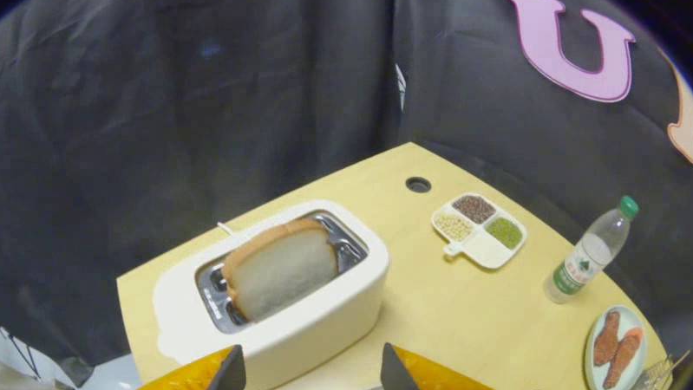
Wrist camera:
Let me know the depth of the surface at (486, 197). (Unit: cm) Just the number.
57.4

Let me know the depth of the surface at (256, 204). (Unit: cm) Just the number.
78.5

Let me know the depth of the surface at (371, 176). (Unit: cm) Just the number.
63.2

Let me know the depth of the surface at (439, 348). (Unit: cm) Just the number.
31.3

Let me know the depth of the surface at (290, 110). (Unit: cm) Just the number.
68.5

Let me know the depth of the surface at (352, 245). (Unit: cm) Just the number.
25.3

